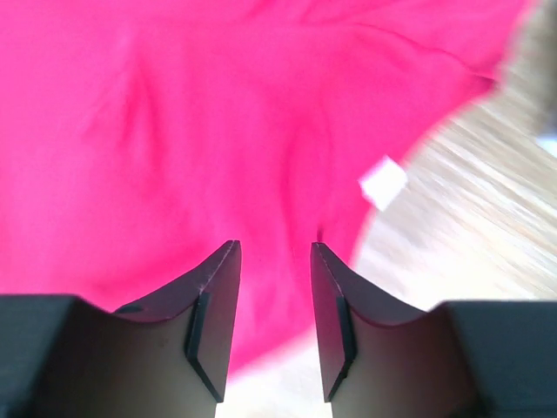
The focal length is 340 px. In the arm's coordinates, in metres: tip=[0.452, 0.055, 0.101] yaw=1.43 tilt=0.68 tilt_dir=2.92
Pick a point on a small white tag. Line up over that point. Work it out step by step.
Small white tag: at (385, 180)
Spot straight below the gripper: (267, 210)
Gap right in the picture ≈ 0.084 m
Gap up in the picture ≈ 0.020 m
Picture right, in the arm's axes = (cos(yaw), sin(yaw)) = (cos(1.43), sin(1.43)) = (0.140, 0.990)
Picture up, in the arm's axes = (-sin(yaw), cos(yaw)) = (-0.990, 0.140)
Move = gap right × picture right + gap up × picture up = 0.084 × (0.140, 0.990) + 0.020 × (-0.990, 0.140) = (-0.008, 0.086) m
Goal = tip + move = (0.452, 0.055) + (-0.008, 0.086) = (0.444, 0.141) m
Length of the move = √((-0.008)² + 0.086²) = 0.086 m
Lined up before the move (within 0.02 m)? 0.086 ≥ 0.02, so no
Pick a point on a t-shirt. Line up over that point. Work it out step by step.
T-shirt: at (172, 128)
Spot straight below the gripper: (267, 210)
Gap right in the picture ≈ -0.061 m
Gap up in the picture ≈ 0.055 m
Picture right, in the arm's axes = (cos(yaw), sin(yaw)) = (cos(1.43), sin(1.43)) = (0.140, 0.990)
Picture up, in the arm's axes = (-sin(yaw), cos(yaw)) = (-0.990, 0.140)
Move = gap right × picture right + gap up × picture up = -0.061 × (0.140, 0.990) + 0.055 × (-0.990, 0.140) = (-0.063, -0.053) m
Goal = tip + move = (0.452, 0.055) + (-0.063, -0.053) = (0.389, 0.002) m
Length of the move = √((-0.063)² + (-0.053)²) = 0.082 m
Lined up before the move (within 0.02 m)? 0.082 ≥ 0.02, so no
